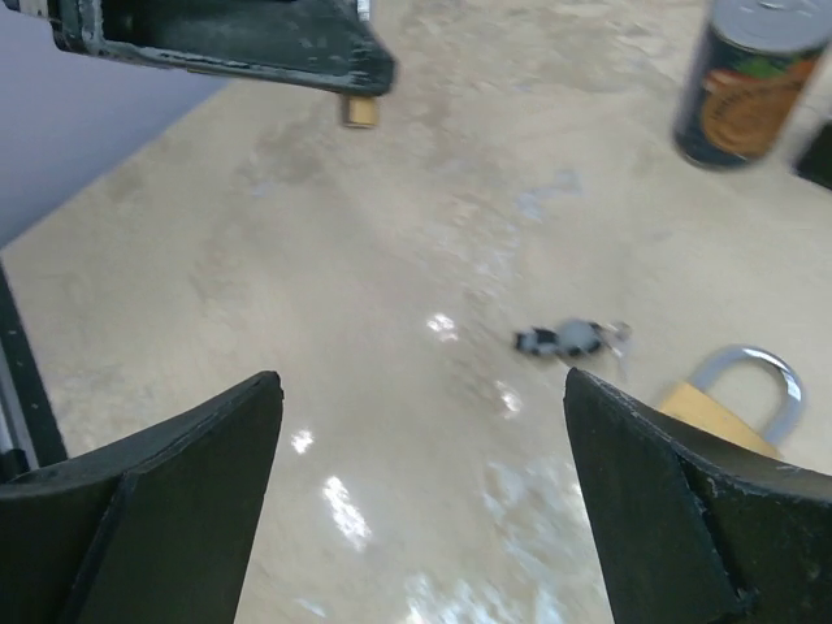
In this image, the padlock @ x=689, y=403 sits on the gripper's right.
